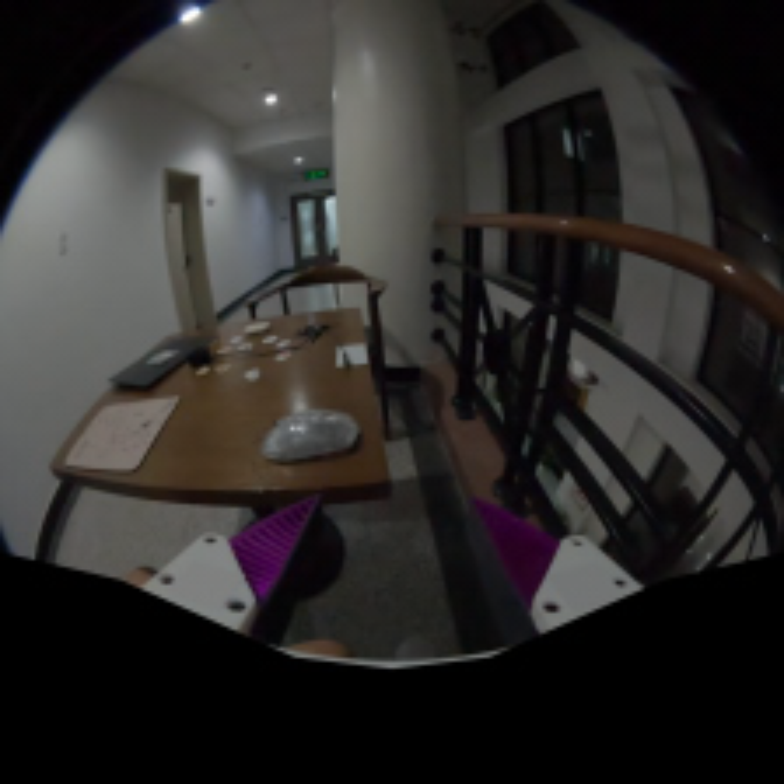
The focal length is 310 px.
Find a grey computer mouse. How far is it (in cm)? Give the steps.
Pixel: (313, 432)
Edges: (265, 441), (359, 427)
Size in the image = √((359 - 265)² + (441 - 427)²) = 95 px
Actual size ≈ 12.3 cm
Distance = focal length · actual size / size in the image = 310 · 12.3 / 95 = 40.1 cm
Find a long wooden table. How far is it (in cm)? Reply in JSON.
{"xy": [218, 421], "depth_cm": 42.7}
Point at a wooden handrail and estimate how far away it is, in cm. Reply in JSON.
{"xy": [589, 229], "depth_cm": 38.1}
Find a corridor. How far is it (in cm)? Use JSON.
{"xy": [264, 194], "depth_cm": 488.4}
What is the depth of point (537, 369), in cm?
78.1
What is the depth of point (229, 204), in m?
3.520
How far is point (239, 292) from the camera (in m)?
4.485
